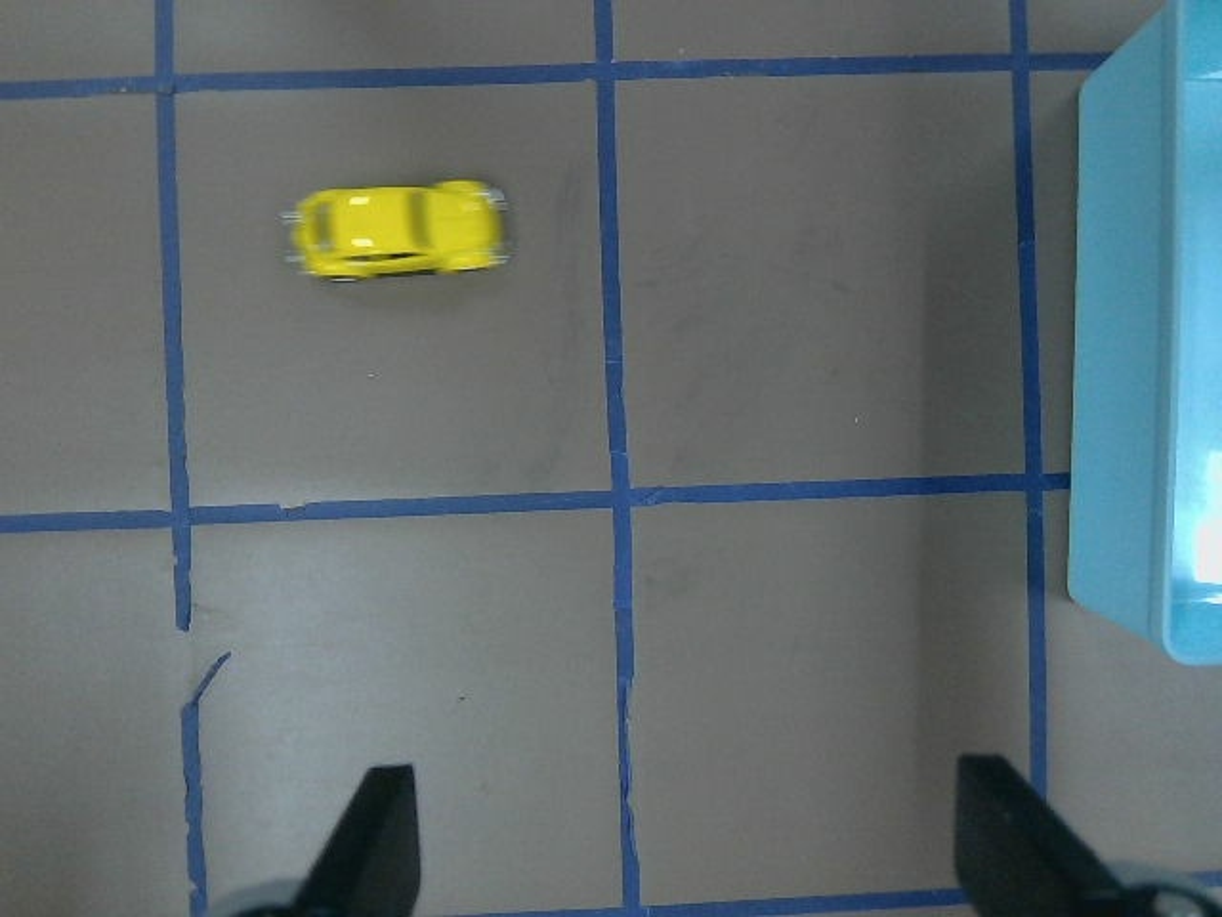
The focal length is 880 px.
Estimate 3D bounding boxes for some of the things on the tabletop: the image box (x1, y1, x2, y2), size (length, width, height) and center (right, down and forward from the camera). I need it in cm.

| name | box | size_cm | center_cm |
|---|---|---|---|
| yellow toy car | [281, 180, 508, 281] | [11.3, 4.6, 2.9] | [-11.4, -12.1, 47.7] |

